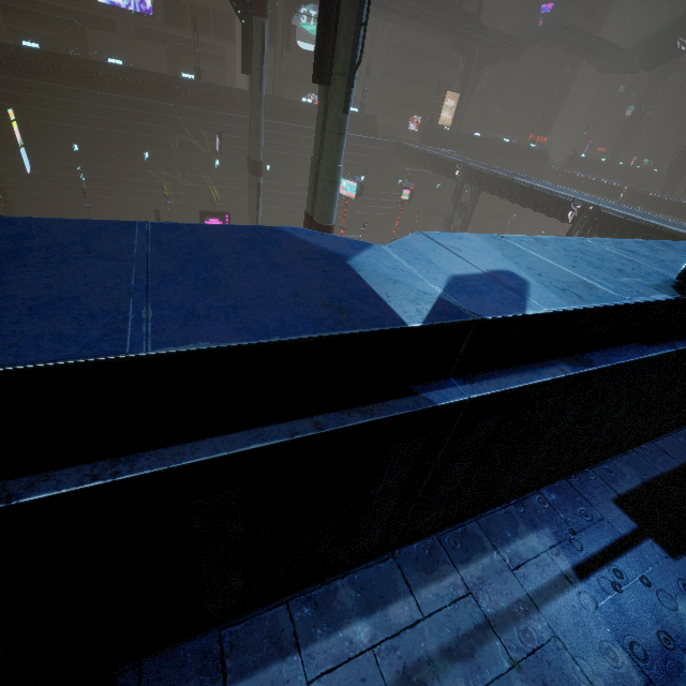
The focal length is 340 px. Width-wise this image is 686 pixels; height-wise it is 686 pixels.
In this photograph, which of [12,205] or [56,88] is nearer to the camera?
[56,88]

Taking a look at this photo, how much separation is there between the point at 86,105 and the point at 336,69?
3033cm

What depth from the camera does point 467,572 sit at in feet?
8.48

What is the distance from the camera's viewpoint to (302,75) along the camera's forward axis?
44.3 meters

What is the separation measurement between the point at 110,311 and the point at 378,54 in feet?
197

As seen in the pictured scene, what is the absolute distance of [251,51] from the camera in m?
22.3

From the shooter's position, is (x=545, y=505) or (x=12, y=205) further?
(x=12, y=205)

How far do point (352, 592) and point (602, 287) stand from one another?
2.66 meters

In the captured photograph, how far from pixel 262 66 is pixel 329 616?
28285 millimetres

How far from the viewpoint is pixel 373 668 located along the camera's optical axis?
6.74 feet

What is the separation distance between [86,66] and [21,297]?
138ft

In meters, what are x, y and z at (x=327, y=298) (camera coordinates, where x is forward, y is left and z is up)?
(1.50, 0.07, 0.19)

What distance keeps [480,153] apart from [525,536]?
57532 mm

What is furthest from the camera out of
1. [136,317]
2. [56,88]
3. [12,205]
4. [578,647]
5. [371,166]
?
[371,166]

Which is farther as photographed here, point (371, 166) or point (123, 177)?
point (371, 166)

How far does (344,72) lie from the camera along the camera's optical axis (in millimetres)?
12336

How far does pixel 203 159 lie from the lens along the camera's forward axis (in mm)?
35969

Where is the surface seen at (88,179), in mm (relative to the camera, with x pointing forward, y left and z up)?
(33031, 24515, 15741)

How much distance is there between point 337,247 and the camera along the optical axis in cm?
204

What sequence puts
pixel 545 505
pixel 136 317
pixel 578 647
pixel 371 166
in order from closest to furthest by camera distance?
pixel 136 317 < pixel 578 647 < pixel 545 505 < pixel 371 166

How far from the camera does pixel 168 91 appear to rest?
1271 inches

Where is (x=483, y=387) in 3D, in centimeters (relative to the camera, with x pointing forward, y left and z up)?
(176, -72, -23)

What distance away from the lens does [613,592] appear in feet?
8.70
